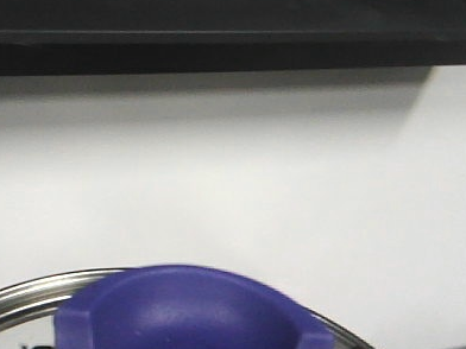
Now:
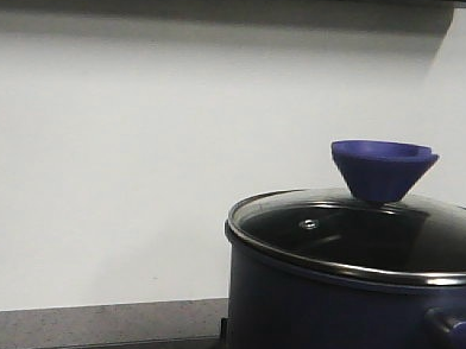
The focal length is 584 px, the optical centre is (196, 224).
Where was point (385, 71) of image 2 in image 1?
[350, 136]
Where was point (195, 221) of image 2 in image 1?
hidden
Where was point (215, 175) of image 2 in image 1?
hidden
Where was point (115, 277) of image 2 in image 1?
out of view
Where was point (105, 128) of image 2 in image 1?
out of view
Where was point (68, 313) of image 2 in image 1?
out of view
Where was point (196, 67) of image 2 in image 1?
[94, 157]
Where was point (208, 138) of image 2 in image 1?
[117, 246]
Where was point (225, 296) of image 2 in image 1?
out of view
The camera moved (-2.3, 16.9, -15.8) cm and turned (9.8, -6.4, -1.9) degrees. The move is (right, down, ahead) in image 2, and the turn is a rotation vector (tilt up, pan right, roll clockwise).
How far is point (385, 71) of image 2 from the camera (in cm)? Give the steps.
Same point in image 1: (350, 136)
Lens distortion: small
Without the rotation = (350, 136) rotated by (-9.8, 6.4, 1.9) degrees = (422, 242)
Shift in y = 242 - 71 = 171 px
Pixels from centre = 242 - 224 = 18 px
Depth = (focal length * move down - pixels from centre * move ahead) / shift = (584 * 16.9 - 18 * (-15.8)) / 171 = (9869.6 - (-284.4)) / 171 = 10154 / 171 = 59.4 cm
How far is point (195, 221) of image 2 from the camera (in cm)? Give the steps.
Same point in image 1: hidden, so can't triangulate
Depth: about 58.6 cm
